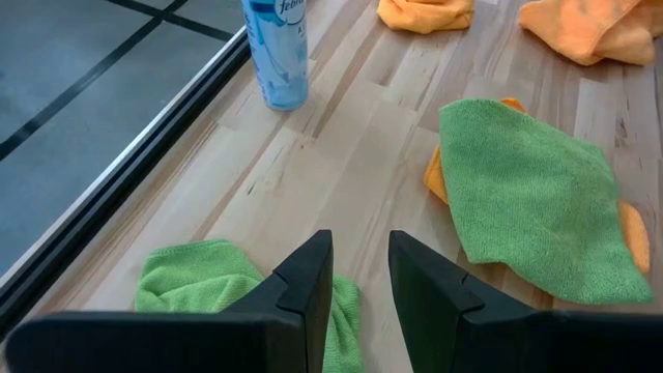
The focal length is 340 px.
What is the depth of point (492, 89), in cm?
42.3
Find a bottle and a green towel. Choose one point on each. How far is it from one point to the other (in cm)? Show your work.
Bottle: at (275, 17), depth ≈ 29.4 cm
Green towel: at (532, 192), depth ≈ 28.8 cm
Difference across the image ≈ 27.2 cm
Depth difference = 29.4 - 28.8 = 0.6 cm
Distance = √(difference across the image² + depth difference²) = √(27.2² + 0.6²) = 27.2 cm
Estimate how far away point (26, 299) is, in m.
0.284
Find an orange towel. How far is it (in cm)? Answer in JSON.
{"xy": [636, 238], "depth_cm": 30.7}
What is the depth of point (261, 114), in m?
0.396
